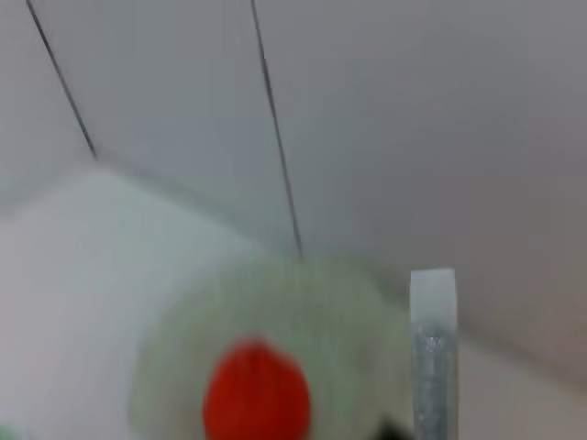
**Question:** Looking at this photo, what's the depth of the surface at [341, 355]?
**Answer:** Looks like 47.7cm.

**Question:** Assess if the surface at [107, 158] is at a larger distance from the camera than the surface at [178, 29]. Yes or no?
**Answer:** Yes

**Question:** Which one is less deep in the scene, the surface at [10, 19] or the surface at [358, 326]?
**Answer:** Pretty sure it's the surface at [358, 326].

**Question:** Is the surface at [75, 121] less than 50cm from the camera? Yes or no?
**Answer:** No

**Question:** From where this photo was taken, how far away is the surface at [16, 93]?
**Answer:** Estimated at 72.9cm.

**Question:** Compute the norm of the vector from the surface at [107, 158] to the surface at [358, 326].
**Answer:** I get 47.7cm.

